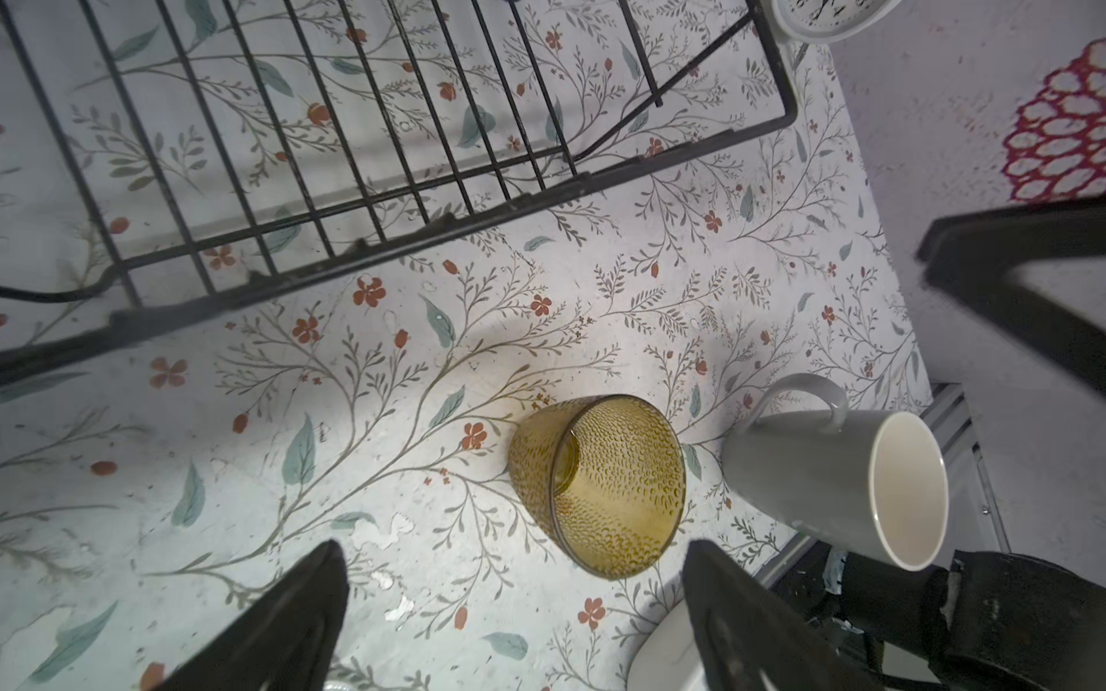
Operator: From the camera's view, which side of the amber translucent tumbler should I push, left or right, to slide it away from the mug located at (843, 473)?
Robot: right
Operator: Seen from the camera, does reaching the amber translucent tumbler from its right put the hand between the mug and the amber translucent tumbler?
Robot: yes
